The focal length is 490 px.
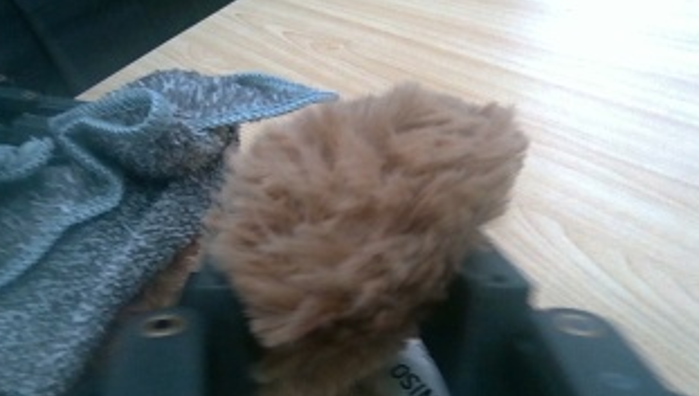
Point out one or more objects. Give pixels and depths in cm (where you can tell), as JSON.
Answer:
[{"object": "cloth", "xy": [48, 250]}, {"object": "toy", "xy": [362, 205], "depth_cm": 8.5}]

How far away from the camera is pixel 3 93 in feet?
0.553

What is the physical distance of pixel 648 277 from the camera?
230 millimetres

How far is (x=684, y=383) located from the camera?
198 mm

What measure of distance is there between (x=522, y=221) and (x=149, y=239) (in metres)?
0.192

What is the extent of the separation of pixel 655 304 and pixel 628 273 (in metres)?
0.017

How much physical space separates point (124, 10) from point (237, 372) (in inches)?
47.21

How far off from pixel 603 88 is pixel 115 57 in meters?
1.067

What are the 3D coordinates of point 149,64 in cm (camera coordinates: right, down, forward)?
(-19.1, -12.7, 45.0)

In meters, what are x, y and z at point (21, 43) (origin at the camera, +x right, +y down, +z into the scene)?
(-0.653, -0.308, 0.912)

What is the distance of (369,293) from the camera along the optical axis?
8.1 centimetres

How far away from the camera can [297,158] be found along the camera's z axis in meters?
0.091

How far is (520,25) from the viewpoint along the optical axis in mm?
388

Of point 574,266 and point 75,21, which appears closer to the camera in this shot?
point 574,266

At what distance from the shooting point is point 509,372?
0.081 meters

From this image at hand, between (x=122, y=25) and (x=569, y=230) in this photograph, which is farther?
(x=122, y=25)

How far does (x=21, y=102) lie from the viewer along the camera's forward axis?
0.547ft

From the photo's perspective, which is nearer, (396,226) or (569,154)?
(396,226)
